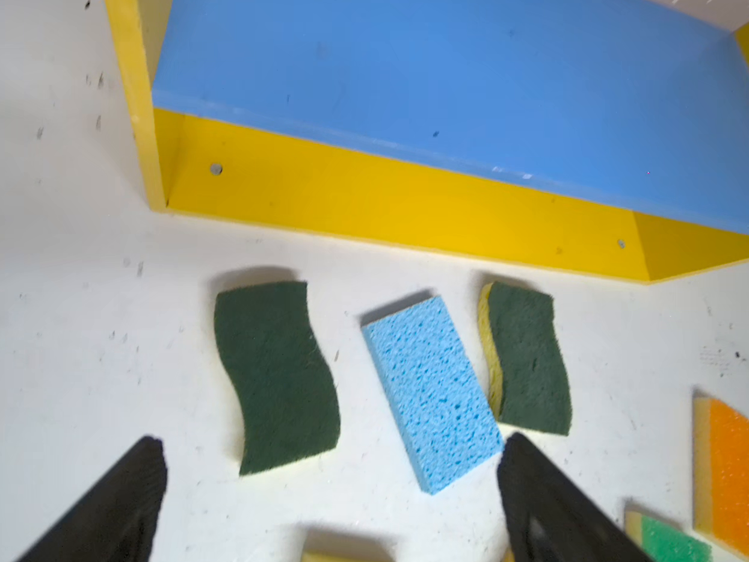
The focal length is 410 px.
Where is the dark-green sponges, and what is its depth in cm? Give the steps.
Position in the image: (277, 374)
Edge pixels: (231, 383), (328, 365)
Span in pixels = sqrt((328 - 231)^2 + (383 - 365)^2) = 99 px
Real span: about 6.7 cm
Distance from the camera = focal length * real span / span in pixels = 410 * 6.7 / 99 = 27.7 cm
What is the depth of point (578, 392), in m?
0.374
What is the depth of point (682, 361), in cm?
42.6
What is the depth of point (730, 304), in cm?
47.9
